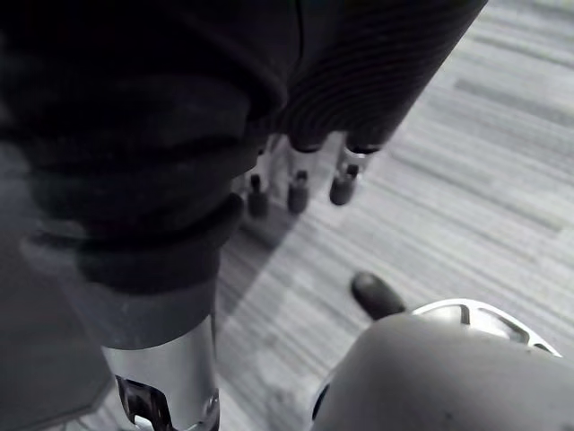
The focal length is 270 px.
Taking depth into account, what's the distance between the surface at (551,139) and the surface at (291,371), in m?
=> around 0.690 metres
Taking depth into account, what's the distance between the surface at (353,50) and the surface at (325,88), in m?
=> around 0.012 metres
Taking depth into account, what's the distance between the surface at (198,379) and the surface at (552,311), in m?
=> around 0.629 metres
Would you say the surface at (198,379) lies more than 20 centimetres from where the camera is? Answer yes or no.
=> no
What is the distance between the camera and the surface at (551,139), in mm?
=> around 512 millimetres
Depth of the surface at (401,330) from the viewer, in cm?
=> around 12.9 centimetres
